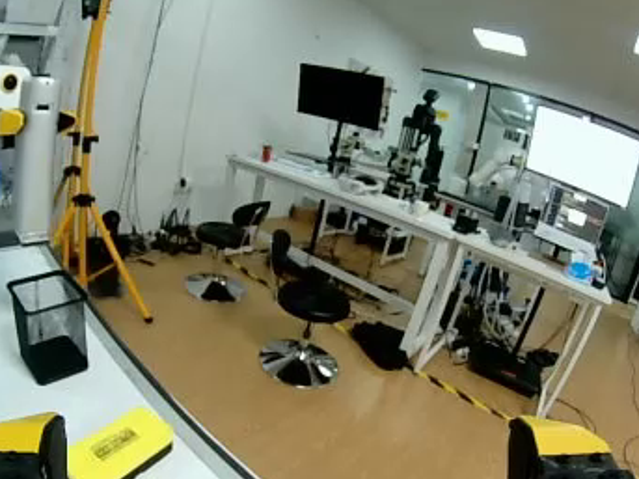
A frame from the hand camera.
<question>How much more distant from the viewpoint is the point at [170, 250] than the point at [435, 224]?
A. 82 centimeters
B. 57 centimeters
C. 120 centimeters</question>
<answer>A</answer>
<question>How much more distant from the viewpoint is the point at [235, 146] than the point at [366, 336]?
A. 187 centimeters
B. 119 centimeters
C. 292 centimeters
D. 457 centimeters</question>
<answer>B</answer>
<question>How much more distant from the viewpoint is the point at [420, 84] than the point at [494, 299]?
A. 301 centimeters
B. 603 centimeters
C. 426 centimeters</question>
<answer>A</answer>
<question>Estimate the true distance between the point at [420, 84] and the point at [435, 224].
A. 925 centimeters
B. 465 centimeters</question>
<answer>B</answer>
<question>I want to know how far the point at [548, 312] is from the camera.
A. 334 centimeters
B. 679 centimeters</question>
<answer>A</answer>
